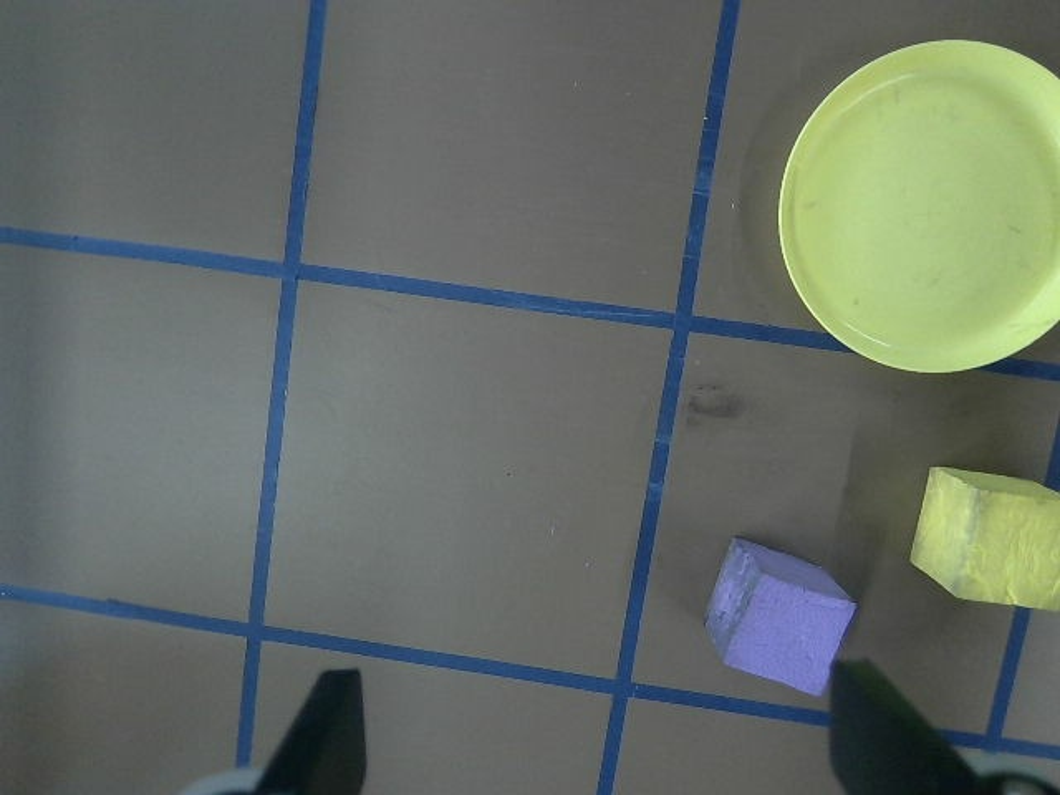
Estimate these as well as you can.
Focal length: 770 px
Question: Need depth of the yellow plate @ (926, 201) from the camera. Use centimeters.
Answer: 44.6

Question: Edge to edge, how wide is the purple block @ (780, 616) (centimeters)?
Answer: 8.1

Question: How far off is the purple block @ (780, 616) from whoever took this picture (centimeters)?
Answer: 41.9

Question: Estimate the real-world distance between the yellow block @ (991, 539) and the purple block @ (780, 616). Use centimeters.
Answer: 12.0

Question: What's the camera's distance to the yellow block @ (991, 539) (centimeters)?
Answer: 41.2

